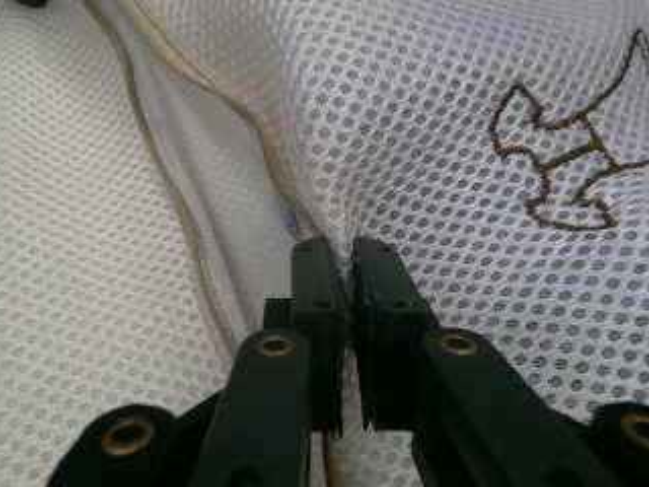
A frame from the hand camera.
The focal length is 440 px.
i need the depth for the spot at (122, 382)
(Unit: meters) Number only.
0.104
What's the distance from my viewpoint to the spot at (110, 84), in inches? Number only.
6.7
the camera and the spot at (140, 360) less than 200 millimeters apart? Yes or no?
Yes.
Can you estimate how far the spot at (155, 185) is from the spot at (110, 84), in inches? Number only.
2.0
